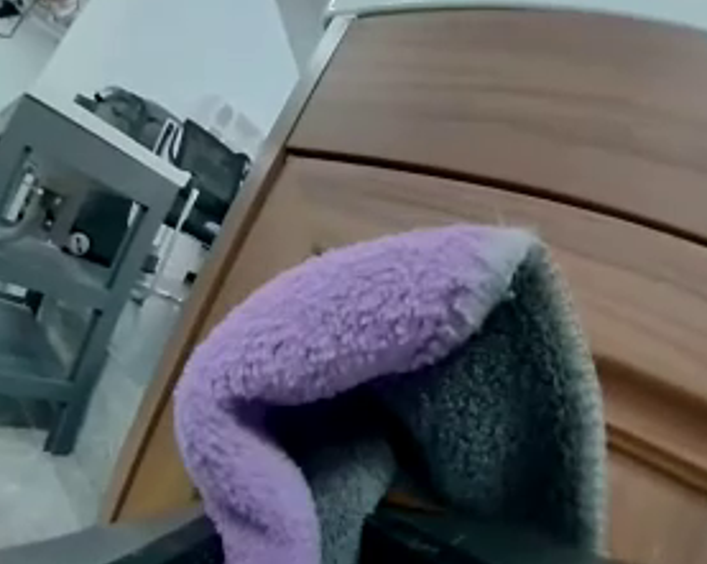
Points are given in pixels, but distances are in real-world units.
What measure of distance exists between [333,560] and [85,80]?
3291 mm

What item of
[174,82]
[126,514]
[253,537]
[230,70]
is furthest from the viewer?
[230,70]

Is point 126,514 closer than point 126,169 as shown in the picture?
Yes

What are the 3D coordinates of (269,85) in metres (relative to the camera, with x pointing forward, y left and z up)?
(3.817, 0.853, 2.107)

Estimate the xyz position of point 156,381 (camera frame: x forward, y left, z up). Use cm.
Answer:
(14.1, 8.0, -4.1)

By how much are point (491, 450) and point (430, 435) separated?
0.014 metres

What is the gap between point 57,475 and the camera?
2.224 ft

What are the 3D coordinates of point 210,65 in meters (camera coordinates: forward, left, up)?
(3.129, 1.251, 2.006)

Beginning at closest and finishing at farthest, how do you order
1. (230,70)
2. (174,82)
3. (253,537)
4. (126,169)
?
(253,537) → (126,169) → (174,82) → (230,70)

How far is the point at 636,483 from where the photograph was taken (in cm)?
7.3

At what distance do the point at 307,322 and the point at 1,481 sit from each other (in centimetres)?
95.7

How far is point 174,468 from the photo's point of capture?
0.125 meters

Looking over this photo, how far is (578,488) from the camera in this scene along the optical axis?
0.211ft

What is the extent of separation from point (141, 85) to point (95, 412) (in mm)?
2833

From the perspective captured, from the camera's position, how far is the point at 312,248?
13.0 cm

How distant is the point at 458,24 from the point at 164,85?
348.8 cm

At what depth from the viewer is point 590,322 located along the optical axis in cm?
8.5

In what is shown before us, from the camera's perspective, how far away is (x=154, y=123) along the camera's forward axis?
1.968 meters

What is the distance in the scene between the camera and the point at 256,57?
3.550 m

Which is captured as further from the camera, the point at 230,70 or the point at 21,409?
the point at 230,70

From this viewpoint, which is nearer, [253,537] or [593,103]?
[253,537]

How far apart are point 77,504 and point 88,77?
9.527 ft

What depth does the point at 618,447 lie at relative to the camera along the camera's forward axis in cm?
7.8
